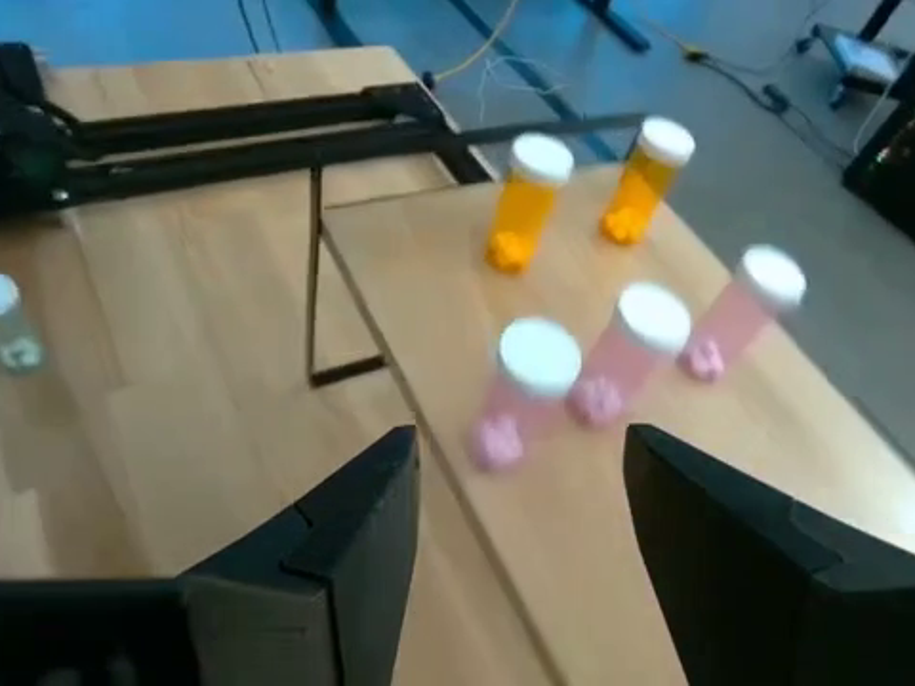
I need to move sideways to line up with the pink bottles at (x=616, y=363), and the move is 4 centimeters right.
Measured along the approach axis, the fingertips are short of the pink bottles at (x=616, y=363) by 11 centimeters.
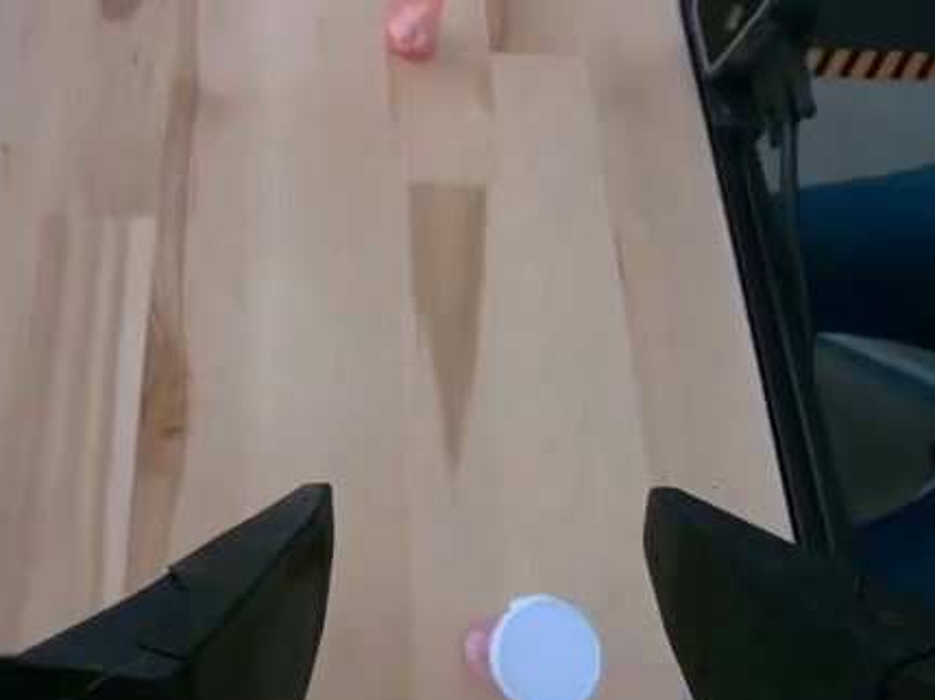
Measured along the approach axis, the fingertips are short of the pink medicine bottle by 5 centimeters.
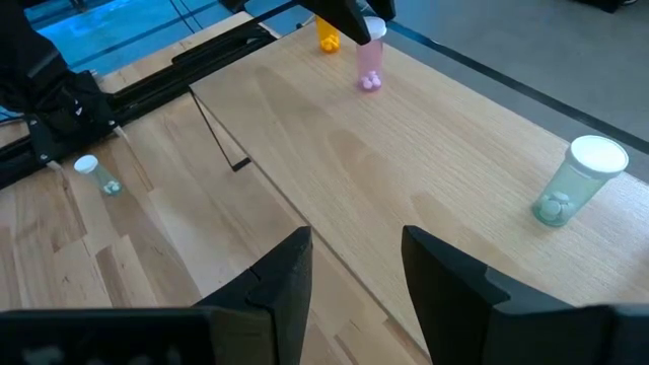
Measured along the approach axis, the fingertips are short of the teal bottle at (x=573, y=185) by 8 centimeters.
